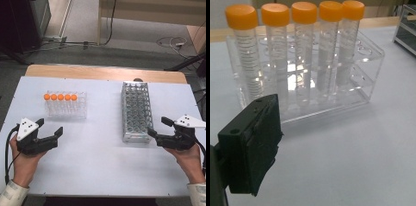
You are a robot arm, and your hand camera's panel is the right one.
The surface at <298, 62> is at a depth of 19.2 centimetres.
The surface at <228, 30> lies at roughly 43.4 centimetres from the camera.
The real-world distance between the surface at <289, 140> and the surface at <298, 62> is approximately 8.1 centimetres.
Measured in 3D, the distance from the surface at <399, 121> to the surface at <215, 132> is 20.7 centimetres.
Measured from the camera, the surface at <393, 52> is 36.4 centimetres away.
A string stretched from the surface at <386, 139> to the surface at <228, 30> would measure 38.7 centimetres.
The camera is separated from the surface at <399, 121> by 23.7 centimetres.
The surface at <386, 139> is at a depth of 21.7 centimetres.
